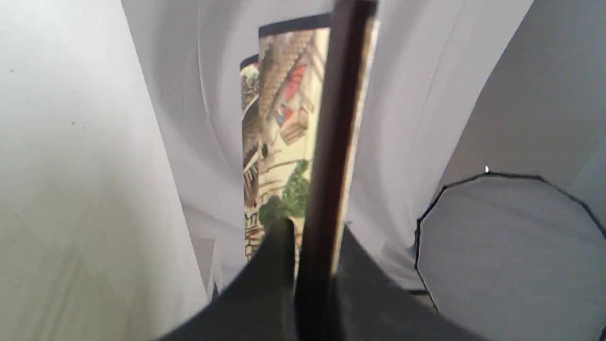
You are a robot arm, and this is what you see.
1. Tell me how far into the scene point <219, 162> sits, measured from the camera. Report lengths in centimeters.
Around 161.3 cm.
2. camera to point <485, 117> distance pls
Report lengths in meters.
The camera is 1.846 m from point <485, 117>.
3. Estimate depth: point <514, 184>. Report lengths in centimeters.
219.9 cm, roughly.
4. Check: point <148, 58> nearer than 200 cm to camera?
yes
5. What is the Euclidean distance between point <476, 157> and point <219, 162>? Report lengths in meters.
Just about 1.244 m.
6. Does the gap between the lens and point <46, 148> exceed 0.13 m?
yes
